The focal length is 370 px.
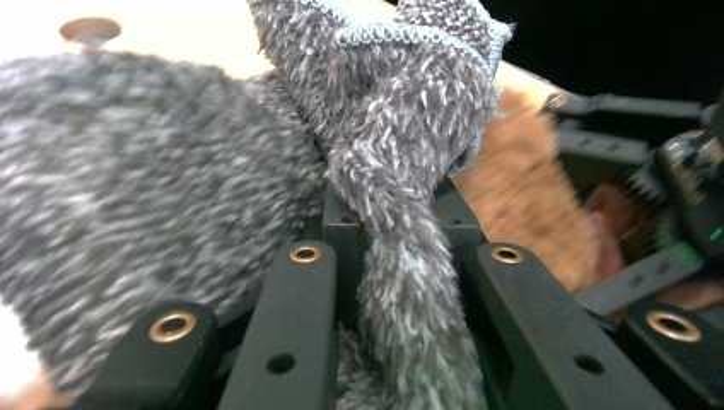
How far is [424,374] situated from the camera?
6.3 cm

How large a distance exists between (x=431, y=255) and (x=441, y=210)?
0.81 inches

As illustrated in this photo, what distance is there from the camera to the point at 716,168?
128mm

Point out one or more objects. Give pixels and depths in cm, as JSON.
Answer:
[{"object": "grey garment", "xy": [402, 282], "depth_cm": 7.0}]

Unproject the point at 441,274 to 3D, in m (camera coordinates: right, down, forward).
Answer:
(0.016, 0.013, 0.071)

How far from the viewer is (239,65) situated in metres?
0.316

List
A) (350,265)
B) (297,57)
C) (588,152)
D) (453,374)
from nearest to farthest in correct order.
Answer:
(453,374) → (350,265) → (297,57) → (588,152)

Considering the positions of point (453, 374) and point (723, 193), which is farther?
point (723, 193)

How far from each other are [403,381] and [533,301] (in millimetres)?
26

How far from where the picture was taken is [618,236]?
154 millimetres

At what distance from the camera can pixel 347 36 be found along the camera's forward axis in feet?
0.327

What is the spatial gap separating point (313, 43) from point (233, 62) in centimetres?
23.7

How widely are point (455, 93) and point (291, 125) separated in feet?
0.184

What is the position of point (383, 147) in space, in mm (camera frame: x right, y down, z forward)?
(5, -13, 87)

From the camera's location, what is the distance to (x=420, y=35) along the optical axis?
0.096 m

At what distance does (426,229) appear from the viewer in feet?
0.248

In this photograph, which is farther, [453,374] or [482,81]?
[482,81]

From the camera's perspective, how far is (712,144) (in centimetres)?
13.1
